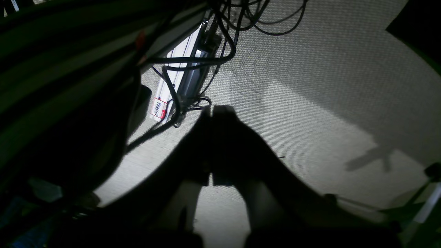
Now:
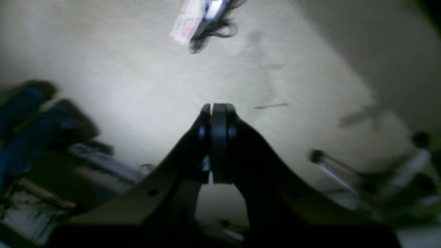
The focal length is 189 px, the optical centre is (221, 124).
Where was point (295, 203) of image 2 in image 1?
on the gripper
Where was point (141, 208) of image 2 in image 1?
on the gripper
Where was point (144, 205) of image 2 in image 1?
on the gripper
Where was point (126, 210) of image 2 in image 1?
on the gripper
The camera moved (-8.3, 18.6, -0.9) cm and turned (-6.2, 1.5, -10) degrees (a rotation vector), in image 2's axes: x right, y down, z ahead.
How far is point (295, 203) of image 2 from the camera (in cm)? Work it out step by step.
In image 1: it moves with the camera, so can't triangulate
Depth by eye: about 5.5 cm
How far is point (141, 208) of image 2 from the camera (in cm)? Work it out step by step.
In image 1: it moves with the camera, so can't triangulate
Depth by eye: about 5.2 cm
